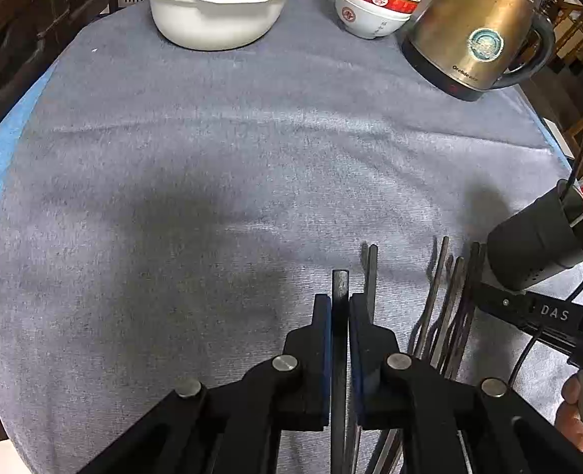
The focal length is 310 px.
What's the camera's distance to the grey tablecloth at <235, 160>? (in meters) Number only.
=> 0.241
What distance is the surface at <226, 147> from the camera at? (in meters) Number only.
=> 0.244
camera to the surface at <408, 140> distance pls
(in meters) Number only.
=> 0.298
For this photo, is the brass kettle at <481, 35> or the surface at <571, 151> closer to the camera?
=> brass kettle at <481, 35>
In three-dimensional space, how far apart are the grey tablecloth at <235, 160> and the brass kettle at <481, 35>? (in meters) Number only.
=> 0.345
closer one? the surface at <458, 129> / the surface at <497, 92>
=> surface at <458, 129>
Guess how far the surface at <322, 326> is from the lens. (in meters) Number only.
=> 0.101
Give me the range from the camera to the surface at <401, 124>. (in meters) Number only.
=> 0.306
